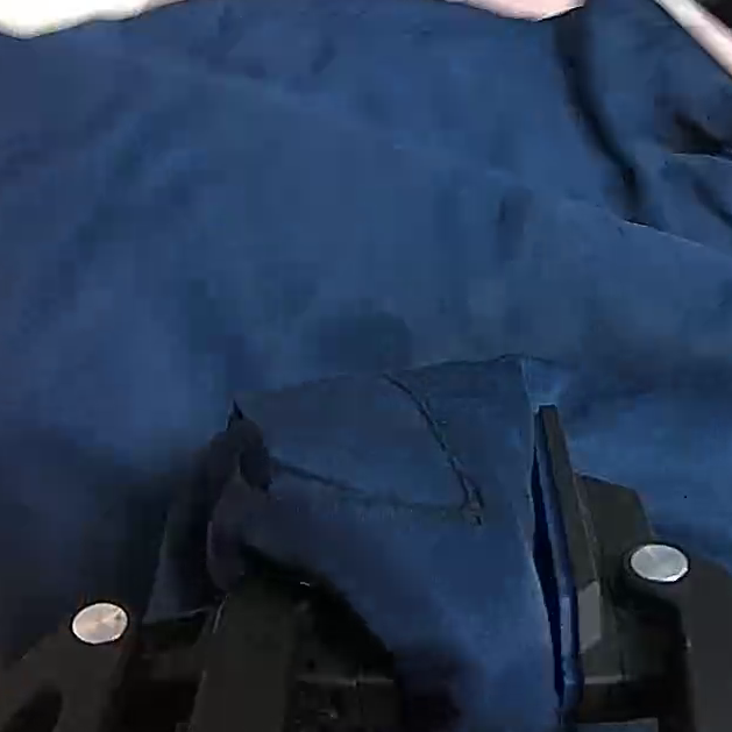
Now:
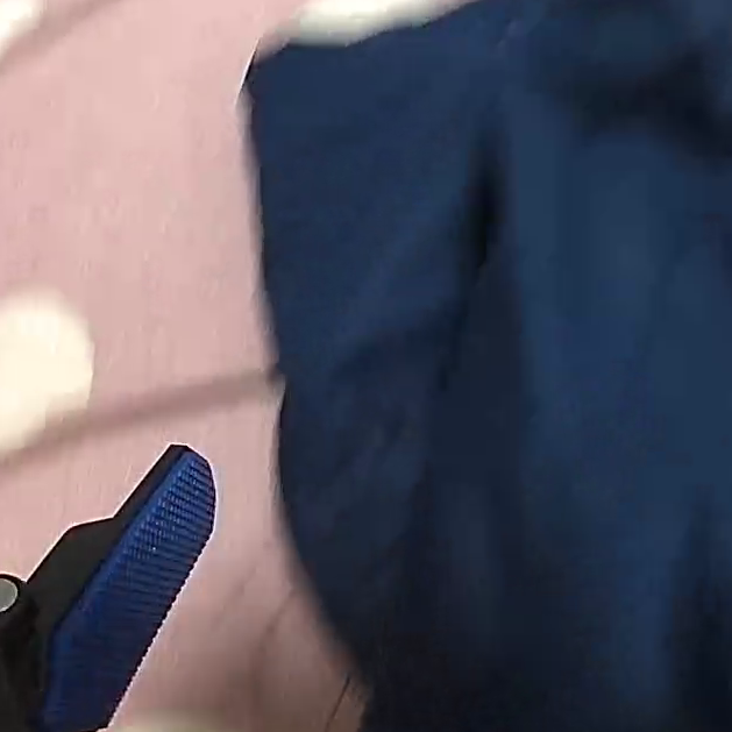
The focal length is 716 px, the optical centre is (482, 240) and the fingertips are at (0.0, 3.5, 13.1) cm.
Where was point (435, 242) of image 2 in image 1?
[107, 293]
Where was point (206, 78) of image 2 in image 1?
out of view
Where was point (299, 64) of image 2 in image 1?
out of view
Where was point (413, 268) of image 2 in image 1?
[81, 319]
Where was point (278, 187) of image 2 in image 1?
out of view
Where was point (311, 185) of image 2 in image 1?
out of view
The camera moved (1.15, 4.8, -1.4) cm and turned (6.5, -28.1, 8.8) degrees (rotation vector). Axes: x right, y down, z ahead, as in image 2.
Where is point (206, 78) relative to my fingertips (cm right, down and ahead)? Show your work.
In image 1: out of view, so can't triangulate
Depth by eye ≈ 27.9 cm
Right of the camera ≈ -11.6 cm
Down from the camera ≈ -6.8 cm
From the fingertips = (right, down, depth) - fingertips = (-11.6, -6.8, 27.9) - (0.0, 3.5, 13.1) = (-11.6, -10.3, 14.8) cm
Would closing now pinch that exact spot? no
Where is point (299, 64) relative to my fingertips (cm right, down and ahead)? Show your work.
In image 1: out of view, so can't triangulate
Depth by eye ≈ 23.9 cm
Right of the camera ≈ -6.4 cm
Down from the camera ≈ -6.1 cm
From the fingertips = (right, down, depth) - fingertips = (-6.4, -6.1, 23.9) - (0.0, 3.5, 13.1) = (-6.4, -9.6, 10.8) cm
Would closing now pinch that exact spot? no
